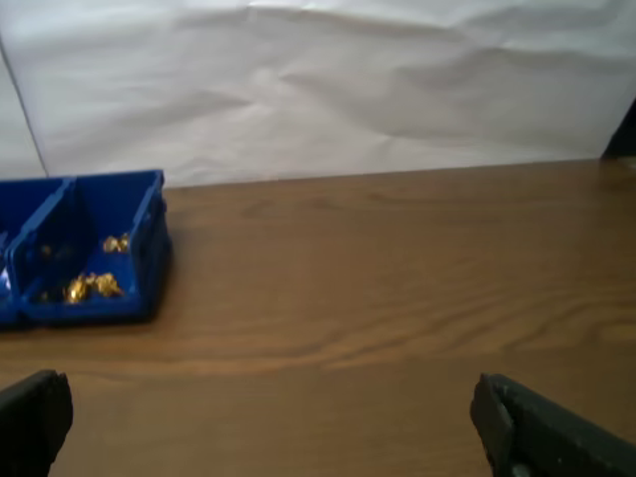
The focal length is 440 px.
what's the real distance pixel x=606, y=247 to pixel x=427, y=445
(Unit: cm) Roughly is fine.
32 centimeters.
How far into the scene is pixel x=176, y=163, counting from the camera in cm? Roughly is fine.
56 centimeters.
Where along the depth axis is pixel x=232, y=39, counting from the camera in cm? Roughly is fine.
49 centimeters.
please estimate depth for pixel x=606, y=247
(Unit: cm) Roughly is fine.
47 centimeters.
